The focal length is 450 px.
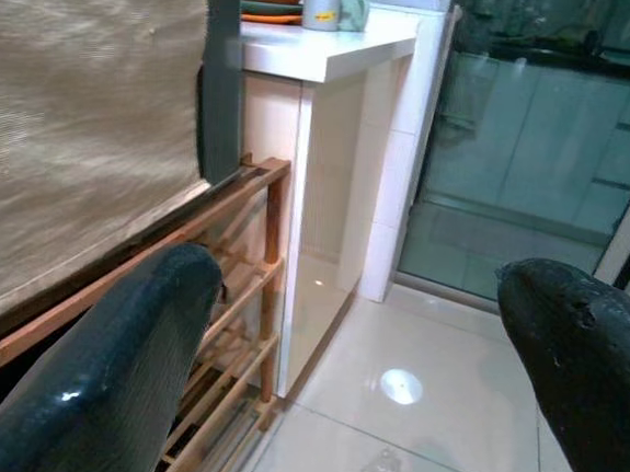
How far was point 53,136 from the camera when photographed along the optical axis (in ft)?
1.068

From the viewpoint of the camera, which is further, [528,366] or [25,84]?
[25,84]

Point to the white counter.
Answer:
(324,54)

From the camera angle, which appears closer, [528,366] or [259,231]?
[528,366]

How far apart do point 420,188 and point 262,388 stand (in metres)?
0.720

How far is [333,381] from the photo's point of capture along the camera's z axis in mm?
1072

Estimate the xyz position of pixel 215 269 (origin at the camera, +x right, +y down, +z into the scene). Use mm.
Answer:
(-22, 7, 99)

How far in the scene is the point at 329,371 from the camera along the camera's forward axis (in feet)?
3.596

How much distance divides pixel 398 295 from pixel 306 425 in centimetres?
58.4

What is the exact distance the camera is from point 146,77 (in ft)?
1.269

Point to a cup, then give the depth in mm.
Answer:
(333,11), 905 mm

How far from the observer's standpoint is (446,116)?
3.855ft

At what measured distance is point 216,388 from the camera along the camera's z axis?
73.5 centimetres

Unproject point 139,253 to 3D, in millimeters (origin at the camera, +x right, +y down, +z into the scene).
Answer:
(-175, 17, 446)

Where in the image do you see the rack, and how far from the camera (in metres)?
(210, 216), 0.534 metres

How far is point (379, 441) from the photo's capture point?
0.955 meters

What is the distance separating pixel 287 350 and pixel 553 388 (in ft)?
2.670

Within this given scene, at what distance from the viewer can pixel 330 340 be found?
3.919 ft

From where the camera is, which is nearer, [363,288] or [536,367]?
[536,367]

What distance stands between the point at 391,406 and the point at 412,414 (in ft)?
0.161
